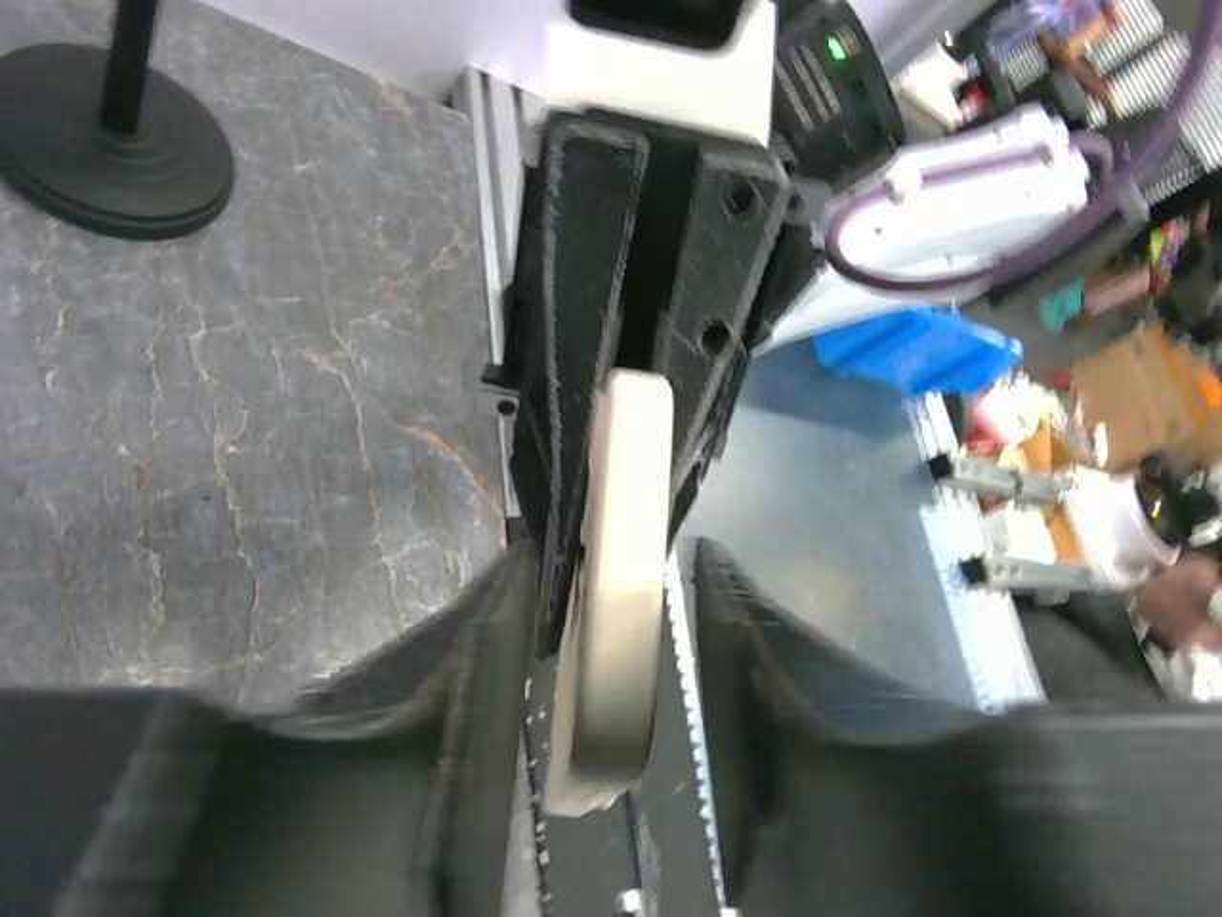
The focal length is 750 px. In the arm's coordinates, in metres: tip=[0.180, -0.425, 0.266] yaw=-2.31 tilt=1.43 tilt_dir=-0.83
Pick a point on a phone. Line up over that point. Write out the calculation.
Phone: at (619, 575)
Spot straight below the gripper: (555, 590)
Offset right in the picture ≈ -0.015 m (measured in the arm's xy plane; from this camera angle, the point appears right of the landing spot)
Offset up in the picture ≈ -0.015 m
Picture right, in the arm's axes = (cos(yaw), sin(yaw)) = (cos(-2.31), sin(-2.31)) = (-0.674, -0.739)
Picture up, in the arm's axes = (-sin(yaw), cos(yaw)) = (0.739, -0.674)
Move = offset right · picture right + offset up · picture up = -0.015 · (-0.674, -0.739) + (-0.015) · (0.739, -0.674) = (-0.001, 0.021) m
New position = tip + move = (0.180, -0.425) + (-0.001, 0.021) = (0.179, -0.404) m
Length of the move = √((-0.001)² + 0.021²) = 0.021 m
Lined up before moving (within 0.02 m)? 0.021 ≥ 0.02, so no
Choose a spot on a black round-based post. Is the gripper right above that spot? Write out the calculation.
Black round-based post: at (115, 151)
Spot straight below the gripper: (555, 590)
Offset right in the picture ≈ -0.153 m
Offset up in the picture ≈ 0.265 m
Picture right, in the arm's axes = (cos(yaw), sin(yaw)) = (cos(-2.31), sin(-2.31)) = (-0.674, -0.739)
Picture up, in the arm's axes = (-sin(yaw), cos(yaw)) = (0.739, -0.674)
Move = offset right · picture right + offset up · picture up = -0.153 · (-0.674, -0.739) + 0.265 · (0.739, -0.674) = (0.299, -0.066) m
New position = tip + move = (0.180, -0.425) + (0.299, -0.066) = (0.479, -0.491) m
Length of the move = √(0.299² + (-0.066)²) = 0.306 m
Lined up (within 0.02 m)? 0.306 ≥ 0.02, so no
